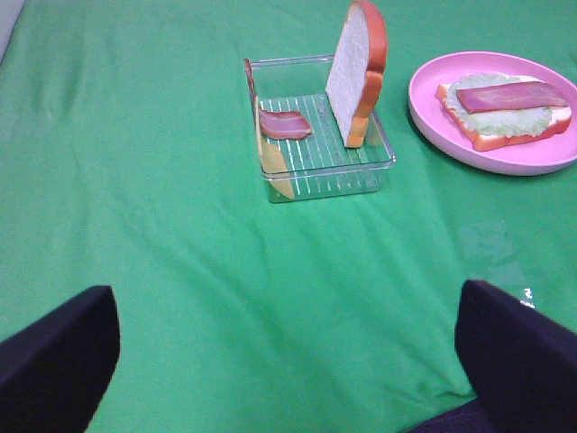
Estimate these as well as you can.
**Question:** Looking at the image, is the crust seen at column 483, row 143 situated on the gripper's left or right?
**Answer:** Right

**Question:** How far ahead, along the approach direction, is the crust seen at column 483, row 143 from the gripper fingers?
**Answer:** 14.9 inches

